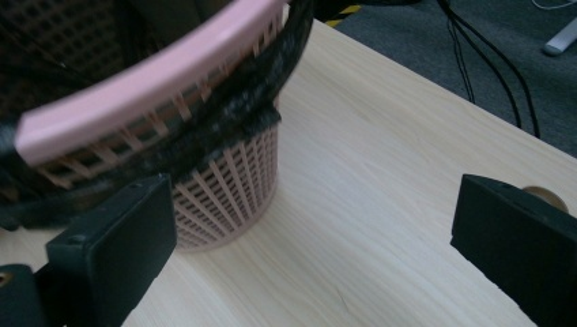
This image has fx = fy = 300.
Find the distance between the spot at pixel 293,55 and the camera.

Close to 0.140 m.

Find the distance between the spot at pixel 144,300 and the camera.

It's roughly 0.298 m from the lens.

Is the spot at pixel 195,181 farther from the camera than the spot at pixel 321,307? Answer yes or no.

no

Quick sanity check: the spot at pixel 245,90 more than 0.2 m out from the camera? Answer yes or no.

no

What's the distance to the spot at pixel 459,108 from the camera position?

0.392 m from the camera.

